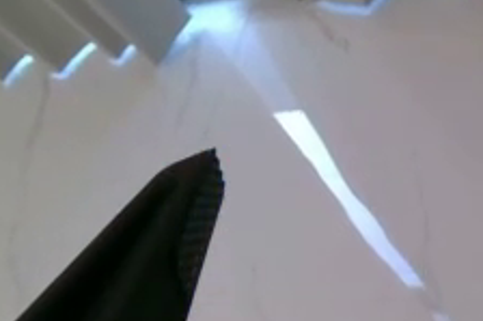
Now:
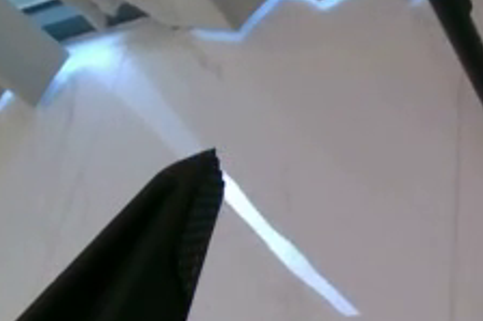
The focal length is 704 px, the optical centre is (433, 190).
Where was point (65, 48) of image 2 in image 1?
[187, 8]
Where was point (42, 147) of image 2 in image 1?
[164, 102]
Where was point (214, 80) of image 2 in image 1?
[340, 53]
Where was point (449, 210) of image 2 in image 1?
out of view
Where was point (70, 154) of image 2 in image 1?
[193, 112]
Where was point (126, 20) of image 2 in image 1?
out of view
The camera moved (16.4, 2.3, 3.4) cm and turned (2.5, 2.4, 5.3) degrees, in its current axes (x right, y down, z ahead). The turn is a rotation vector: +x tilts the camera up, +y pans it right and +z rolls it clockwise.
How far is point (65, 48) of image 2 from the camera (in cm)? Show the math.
Same point in image 1: (187, 8)
Lens distortion: small
With the camera's turn undone = (187, 8) rotated by (-2.5, -2.4, -5.3) degrees = (141, 63)
Disparity in x = 141 - 65 = 76 px
Pixels from centre = 141 - 433 = -292 px
Depth = (focal length * move right - pixels from centre * move ahead) / disparity = (704 * 16.4 - (-292) * 3.4) / 76 = (11545.6 - (-992.8)) / 76 = 12538.4 / 76 = 165.0 cm
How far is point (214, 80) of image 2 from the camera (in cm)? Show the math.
Same point in image 1: (340, 53)
Lens distortion: small
With the camera's turn undone = (340, 53) rotated by (-2.5, -2.4, -5.3) degrees = (300, 94)
Disparity in x = 300 - 214 = 86 px
Pixels from centre = 300 - 433 = -133 px
Depth = (focal length * move right - pixels from centre * move ahead) / disparity = (704 * 16.4 - (-133) * 3.4) / 86 = (11545.6 - (-452.2)) / 86 = 11997.8 / 86 = 139.5 cm
